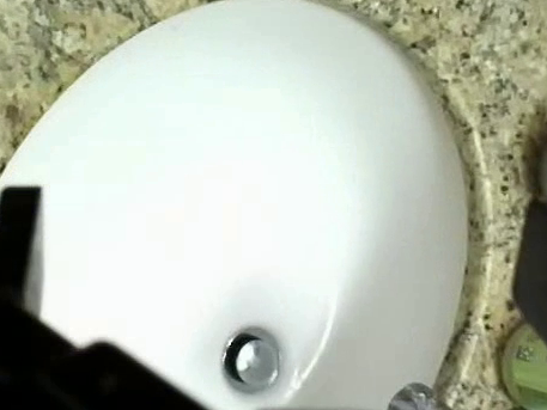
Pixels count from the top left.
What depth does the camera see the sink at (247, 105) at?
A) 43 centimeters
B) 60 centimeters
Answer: B
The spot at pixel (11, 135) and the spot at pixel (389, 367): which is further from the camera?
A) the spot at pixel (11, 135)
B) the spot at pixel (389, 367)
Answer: B
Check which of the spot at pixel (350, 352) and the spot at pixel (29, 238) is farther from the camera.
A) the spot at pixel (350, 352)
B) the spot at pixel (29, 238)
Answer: A
